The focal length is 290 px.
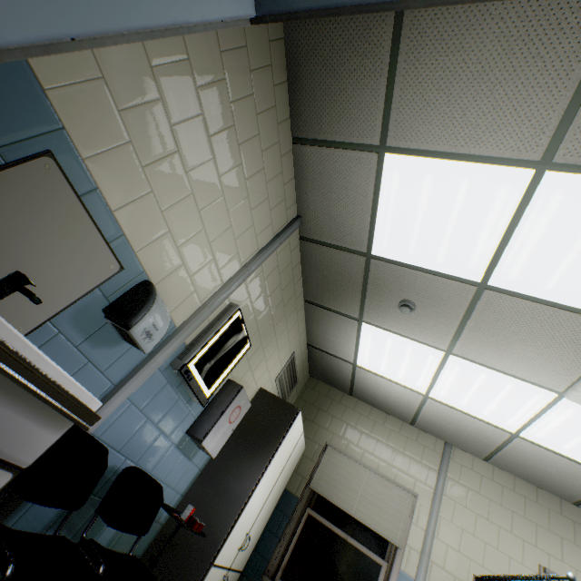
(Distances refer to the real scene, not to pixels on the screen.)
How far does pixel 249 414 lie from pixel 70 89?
309 cm

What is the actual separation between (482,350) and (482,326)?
34cm

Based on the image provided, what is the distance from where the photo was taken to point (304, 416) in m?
4.79

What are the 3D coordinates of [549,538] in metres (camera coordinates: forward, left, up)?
(3.49, -3.12, -2.99)

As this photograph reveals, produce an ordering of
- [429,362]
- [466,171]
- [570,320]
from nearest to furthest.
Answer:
[466,171] < [570,320] < [429,362]

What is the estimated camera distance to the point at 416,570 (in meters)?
3.39

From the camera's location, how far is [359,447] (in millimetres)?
4387

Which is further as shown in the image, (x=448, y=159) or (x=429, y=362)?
(x=429, y=362)

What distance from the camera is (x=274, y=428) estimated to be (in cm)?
314

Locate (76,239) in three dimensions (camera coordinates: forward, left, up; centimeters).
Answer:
(131, 97, 23)

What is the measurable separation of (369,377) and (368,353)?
565mm

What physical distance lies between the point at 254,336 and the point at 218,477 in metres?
1.41

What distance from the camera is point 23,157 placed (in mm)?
1088

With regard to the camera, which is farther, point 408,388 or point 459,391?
point 408,388

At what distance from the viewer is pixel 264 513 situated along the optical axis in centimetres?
330

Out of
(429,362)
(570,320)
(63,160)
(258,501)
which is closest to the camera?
(63,160)

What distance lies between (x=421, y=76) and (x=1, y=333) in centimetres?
236

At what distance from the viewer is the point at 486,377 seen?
10.2 ft

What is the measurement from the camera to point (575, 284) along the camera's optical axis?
6.88 feet

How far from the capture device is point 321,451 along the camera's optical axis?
4.36 meters

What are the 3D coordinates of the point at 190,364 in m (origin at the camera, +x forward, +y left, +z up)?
(2.14, 0.74, -0.54)

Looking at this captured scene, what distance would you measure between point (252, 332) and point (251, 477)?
4.59ft

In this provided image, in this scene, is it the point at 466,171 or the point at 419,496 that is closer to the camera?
the point at 466,171
